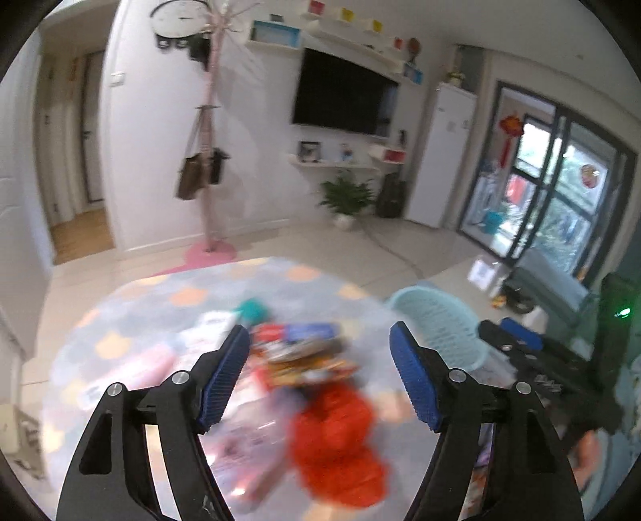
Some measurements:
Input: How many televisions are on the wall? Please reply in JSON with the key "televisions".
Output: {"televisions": 1}
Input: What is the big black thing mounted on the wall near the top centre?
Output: A flat-screen TV
Input: Depth estimate for the round table at <132, 321>, please. Answer in feet. A rough figure will do.
Output: 1
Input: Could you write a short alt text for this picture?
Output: A black two-fingered gripper reaches over a cluttered, spotted tabletop in a bright white living room.
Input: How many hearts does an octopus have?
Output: An octopus has three hearts.
Input: is the potted plant at <347, 198> further away than 9 ft from cam
Return a boolean.
Output: False
